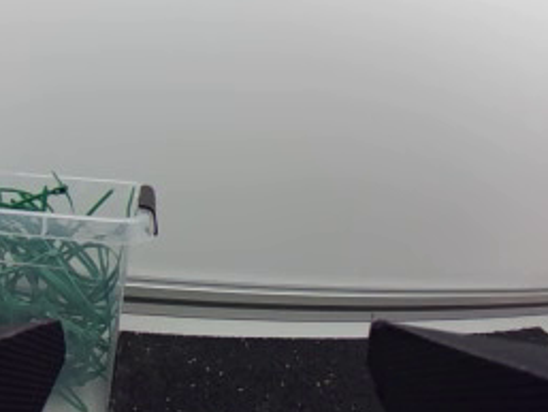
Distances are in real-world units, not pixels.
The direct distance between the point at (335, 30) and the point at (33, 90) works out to 40.5 cm.
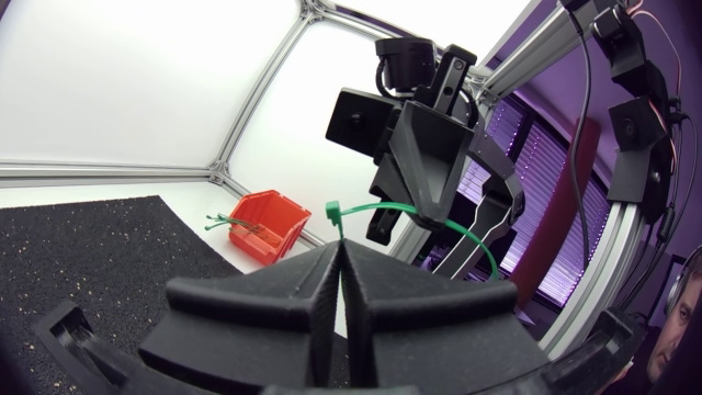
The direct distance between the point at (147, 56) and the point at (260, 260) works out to 55.7 cm.
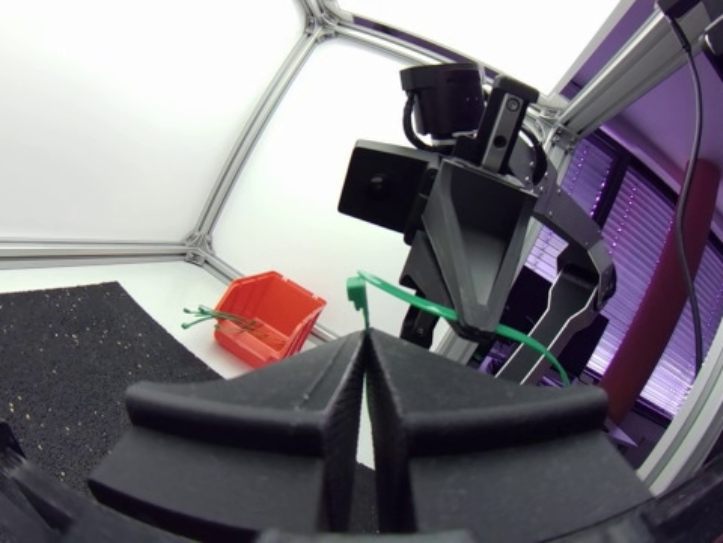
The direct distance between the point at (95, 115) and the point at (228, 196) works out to 48.4 cm.
